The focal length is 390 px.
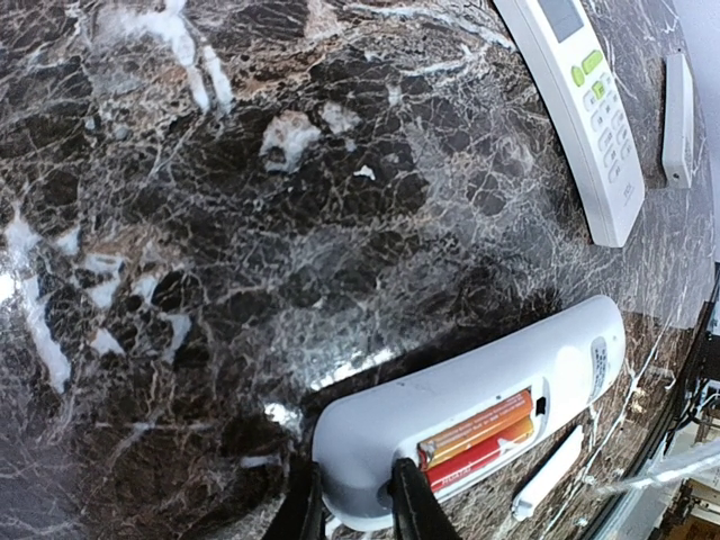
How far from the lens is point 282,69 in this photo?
0.279ft

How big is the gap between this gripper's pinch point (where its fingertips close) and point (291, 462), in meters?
0.019

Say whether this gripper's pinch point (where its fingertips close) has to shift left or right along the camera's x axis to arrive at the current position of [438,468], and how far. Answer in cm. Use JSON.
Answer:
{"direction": "right", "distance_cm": 2.2}

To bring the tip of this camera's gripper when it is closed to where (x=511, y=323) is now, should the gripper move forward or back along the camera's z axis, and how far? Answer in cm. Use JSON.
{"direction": "forward", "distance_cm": 4.3}

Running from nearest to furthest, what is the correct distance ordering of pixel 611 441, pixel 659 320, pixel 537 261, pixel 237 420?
pixel 237 420 < pixel 537 261 < pixel 611 441 < pixel 659 320

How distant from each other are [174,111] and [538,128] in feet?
0.431

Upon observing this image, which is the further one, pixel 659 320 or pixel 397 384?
pixel 659 320

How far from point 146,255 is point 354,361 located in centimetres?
6.0

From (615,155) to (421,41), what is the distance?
0.355ft

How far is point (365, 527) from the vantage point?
9.1 cm

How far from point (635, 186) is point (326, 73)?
0.167 meters

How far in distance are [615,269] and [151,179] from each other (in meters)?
0.222

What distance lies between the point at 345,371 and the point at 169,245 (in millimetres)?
56

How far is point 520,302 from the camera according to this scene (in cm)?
13.7

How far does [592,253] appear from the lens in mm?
166

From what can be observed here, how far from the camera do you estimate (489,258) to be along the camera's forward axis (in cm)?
12.5

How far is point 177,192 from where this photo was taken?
0.252ft

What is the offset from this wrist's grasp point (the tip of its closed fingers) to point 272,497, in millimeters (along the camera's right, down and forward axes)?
(-24, 10, 2)

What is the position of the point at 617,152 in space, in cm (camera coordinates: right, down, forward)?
(12.4, -5.5, 14.4)

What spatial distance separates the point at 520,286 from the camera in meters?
0.136

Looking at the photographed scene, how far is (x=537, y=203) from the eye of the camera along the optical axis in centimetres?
13.7

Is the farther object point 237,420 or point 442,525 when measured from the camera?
point 237,420

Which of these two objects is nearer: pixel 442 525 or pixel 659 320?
pixel 442 525

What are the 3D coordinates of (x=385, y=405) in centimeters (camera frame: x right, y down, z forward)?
(0.9, 3.4, 9.5)

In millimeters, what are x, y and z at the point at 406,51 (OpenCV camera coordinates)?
(17, -66, 102)

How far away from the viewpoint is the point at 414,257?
109 millimetres

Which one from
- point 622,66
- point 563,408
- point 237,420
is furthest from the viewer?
point 622,66
